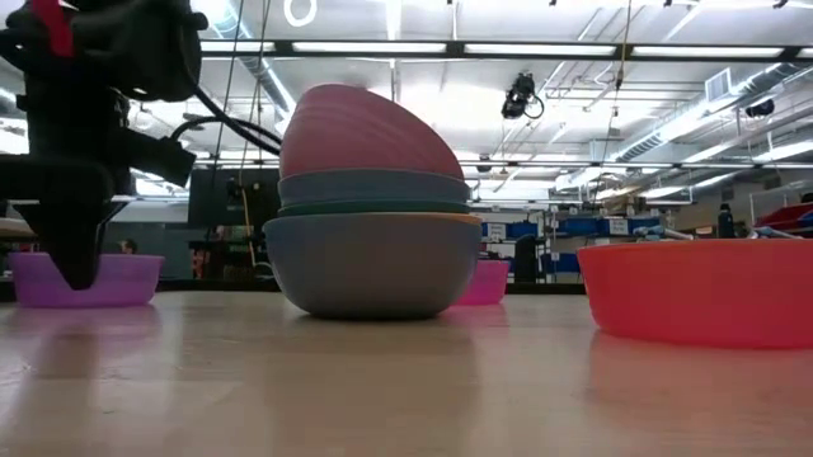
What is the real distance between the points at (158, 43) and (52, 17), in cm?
9.4
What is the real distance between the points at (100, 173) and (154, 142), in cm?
7.7
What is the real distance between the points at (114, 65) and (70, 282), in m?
0.172
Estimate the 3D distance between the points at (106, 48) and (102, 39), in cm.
0.6
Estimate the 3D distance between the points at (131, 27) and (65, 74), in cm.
8.2
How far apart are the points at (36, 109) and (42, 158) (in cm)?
7.8
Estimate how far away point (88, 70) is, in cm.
31.1
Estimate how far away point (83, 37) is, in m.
0.281
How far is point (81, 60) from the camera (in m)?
0.291
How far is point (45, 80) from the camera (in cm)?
29.9
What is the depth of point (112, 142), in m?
0.319
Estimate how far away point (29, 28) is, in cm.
29.7
